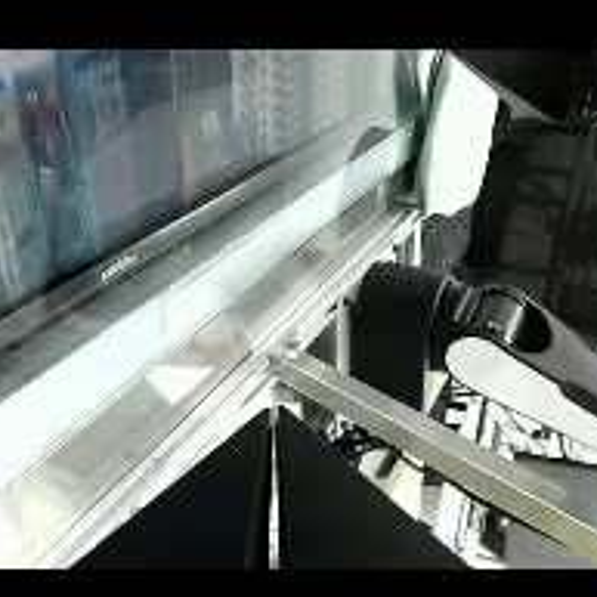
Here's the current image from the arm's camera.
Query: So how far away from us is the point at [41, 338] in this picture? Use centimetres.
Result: It's about 32.2 centimetres away.
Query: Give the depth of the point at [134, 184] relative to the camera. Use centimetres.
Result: It's roughly 36.1 centimetres from the lens.
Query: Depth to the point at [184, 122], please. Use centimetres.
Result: 38.9 centimetres.
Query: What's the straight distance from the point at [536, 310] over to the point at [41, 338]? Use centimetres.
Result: ~45.0 centimetres
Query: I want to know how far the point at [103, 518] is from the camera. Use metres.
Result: 0.383 metres or so.
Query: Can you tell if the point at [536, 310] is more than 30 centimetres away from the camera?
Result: Yes
